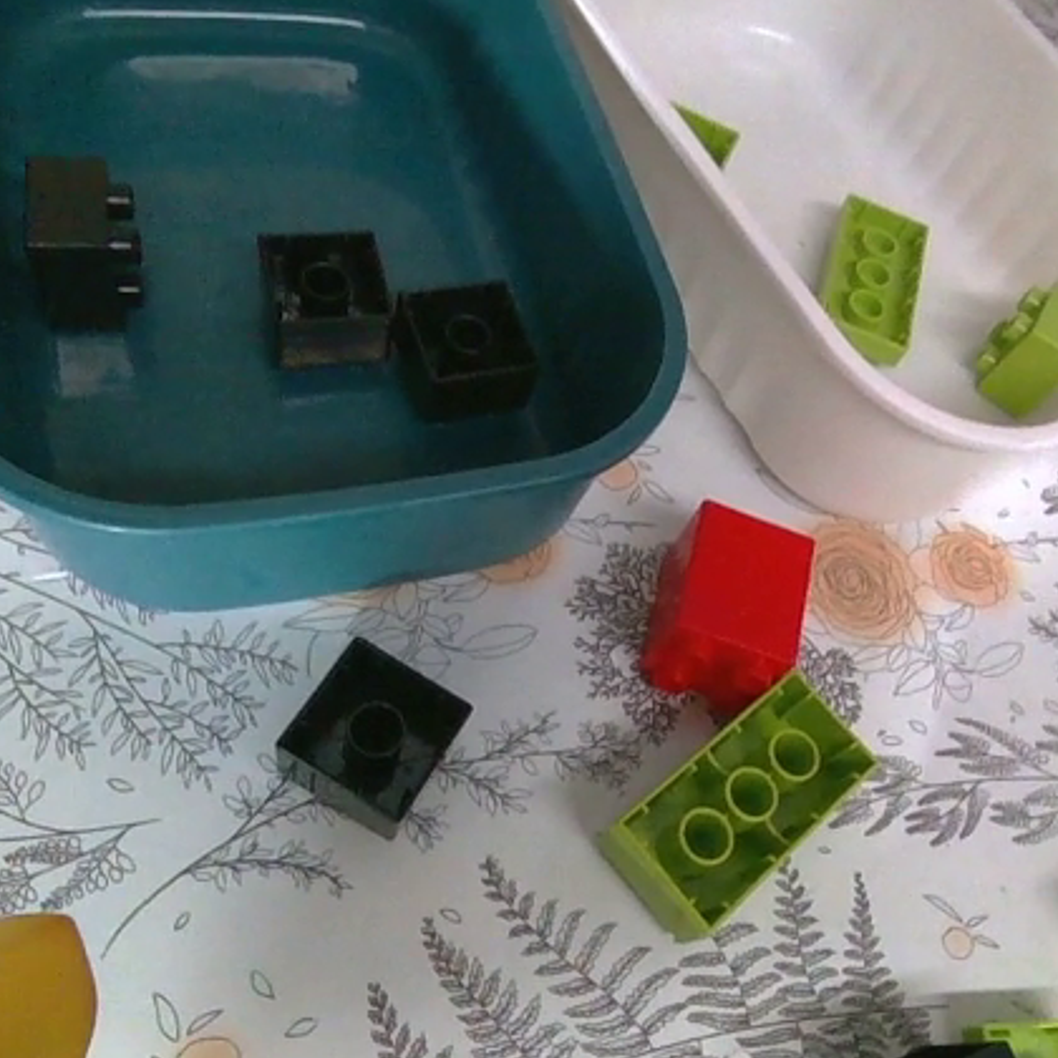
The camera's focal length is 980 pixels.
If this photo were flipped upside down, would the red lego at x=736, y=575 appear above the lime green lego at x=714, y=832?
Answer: No
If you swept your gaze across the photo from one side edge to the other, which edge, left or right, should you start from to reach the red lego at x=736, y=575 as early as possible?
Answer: Right
